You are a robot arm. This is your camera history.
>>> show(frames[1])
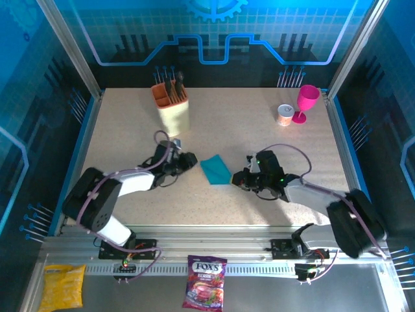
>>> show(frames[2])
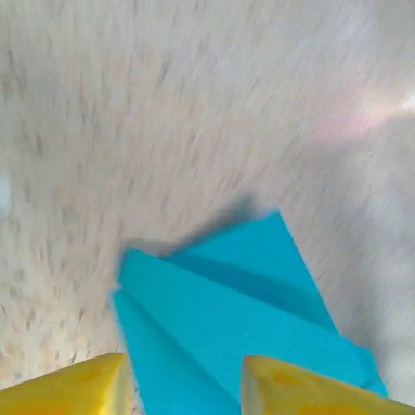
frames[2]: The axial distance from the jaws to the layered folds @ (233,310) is 66 mm.
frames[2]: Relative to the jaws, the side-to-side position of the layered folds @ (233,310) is 19 mm right.
